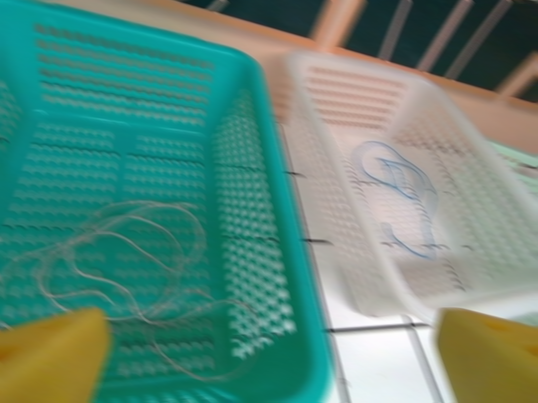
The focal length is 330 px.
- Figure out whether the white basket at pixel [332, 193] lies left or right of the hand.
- Right
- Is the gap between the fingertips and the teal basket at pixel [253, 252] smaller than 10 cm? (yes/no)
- No
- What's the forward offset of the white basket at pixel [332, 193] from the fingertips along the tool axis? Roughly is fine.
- About 24 cm
